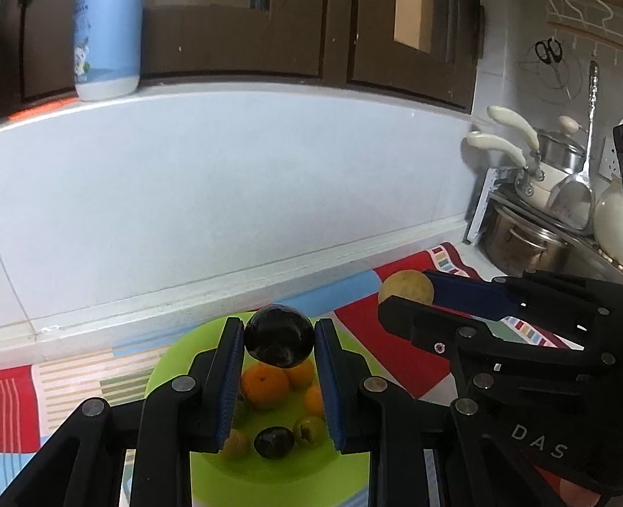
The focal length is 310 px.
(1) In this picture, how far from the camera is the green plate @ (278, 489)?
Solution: roughly 17.6 cm
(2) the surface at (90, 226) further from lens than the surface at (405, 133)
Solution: no
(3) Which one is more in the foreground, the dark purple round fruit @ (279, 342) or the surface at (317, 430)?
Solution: the dark purple round fruit @ (279, 342)
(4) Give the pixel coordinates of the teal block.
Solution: I can't answer that: there isn't a teal block in the photo.
